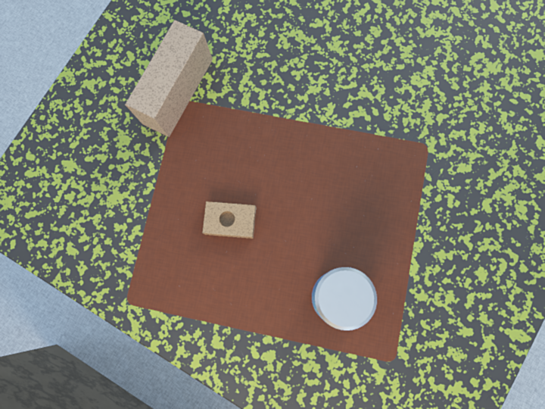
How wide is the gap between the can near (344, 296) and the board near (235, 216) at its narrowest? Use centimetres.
11
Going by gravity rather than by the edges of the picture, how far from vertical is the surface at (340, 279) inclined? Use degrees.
90
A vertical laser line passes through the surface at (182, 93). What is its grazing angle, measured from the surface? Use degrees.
0
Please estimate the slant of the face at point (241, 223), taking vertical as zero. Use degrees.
90
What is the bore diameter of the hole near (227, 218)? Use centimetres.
2
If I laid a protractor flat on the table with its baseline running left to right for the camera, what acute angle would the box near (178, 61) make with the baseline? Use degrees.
63
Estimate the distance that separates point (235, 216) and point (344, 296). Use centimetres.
20
